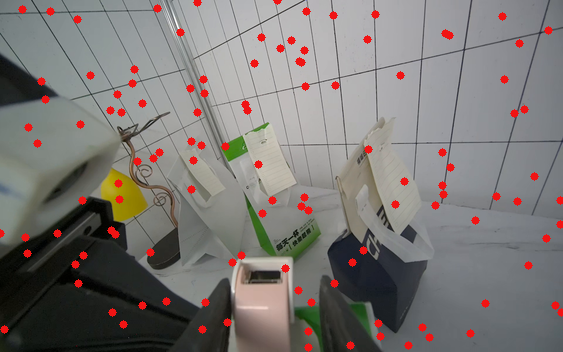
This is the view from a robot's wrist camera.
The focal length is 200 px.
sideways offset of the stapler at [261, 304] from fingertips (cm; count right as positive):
-0.6
